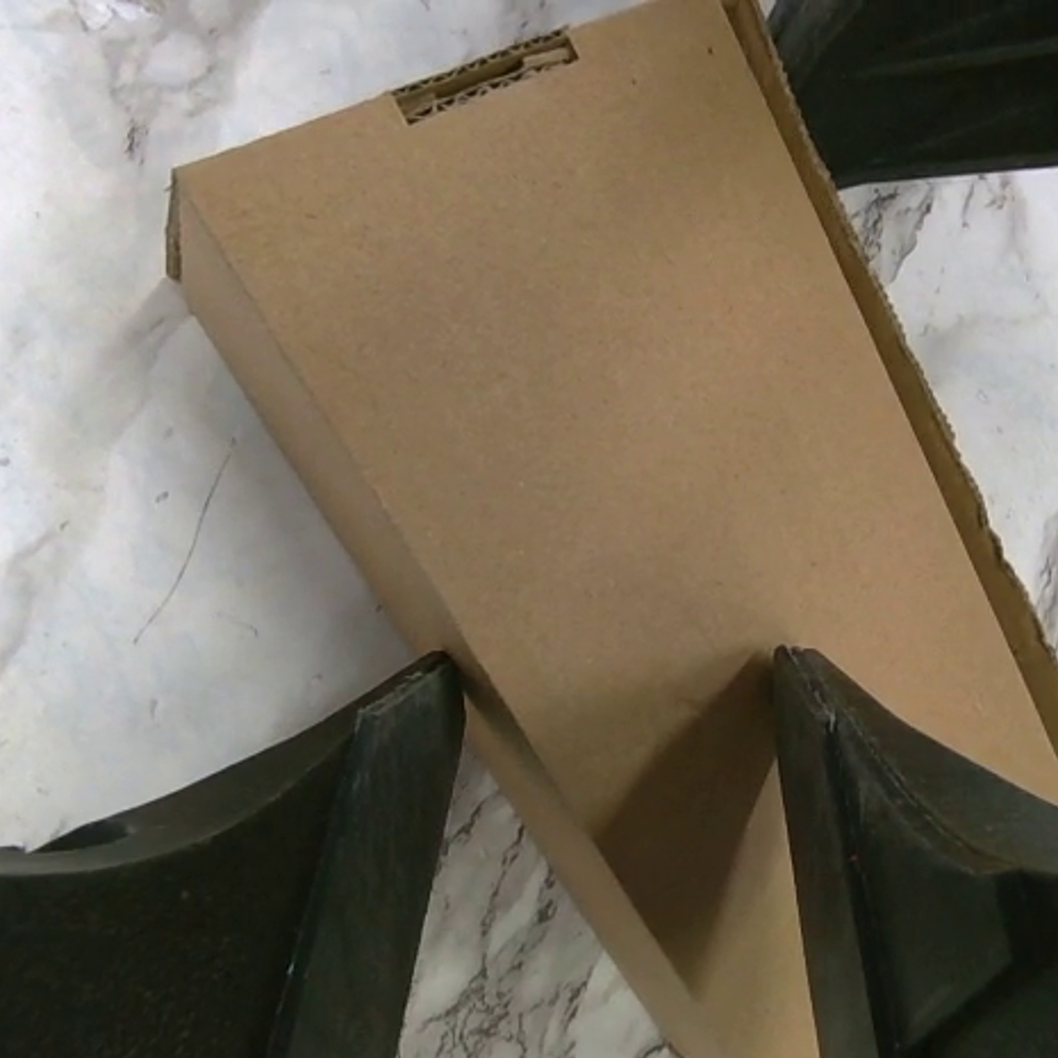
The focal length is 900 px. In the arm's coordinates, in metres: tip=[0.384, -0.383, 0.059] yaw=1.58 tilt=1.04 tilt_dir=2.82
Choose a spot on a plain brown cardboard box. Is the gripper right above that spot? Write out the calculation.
Plain brown cardboard box: at (547, 308)
Spot straight below the gripper: (616, 668)
Gap right in the picture ~ -0.019 m
Gap up in the picture ~ 0.053 m
Picture right, in the arm's axes = (cos(yaw), sin(yaw)) = (cos(1.58), sin(1.58)) = (-0.009, 1.000)
Picture up, in the arm's axes = (-sin(yaw), cos(yaw)) = (-1.000, -0.009)
Move = gap right * picture right + gap up * picture up = -0.019 * (-0.009, 1.000) + 0.053 * (-1.000, -0.009) = (-0.053, -0.019) m
Goal = tip + move = (0.384, -0.383) + (-0.053, -0.019) = (0.331, -0.402) m
Distance to move = sqrt((-0.053)**2 + (-0.019)**2) = 0.056 m
Lined up (within 0.02 m)? 0.056 >= 0.02, so no
